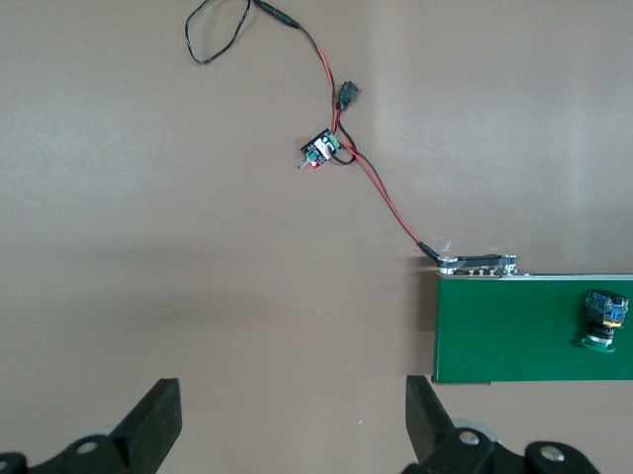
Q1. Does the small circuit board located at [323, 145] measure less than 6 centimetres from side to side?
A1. yes

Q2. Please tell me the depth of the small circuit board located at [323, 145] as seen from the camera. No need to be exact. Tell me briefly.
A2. Maybe 54 centimetres.

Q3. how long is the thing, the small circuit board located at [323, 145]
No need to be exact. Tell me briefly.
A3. 6 centimetres end to end.

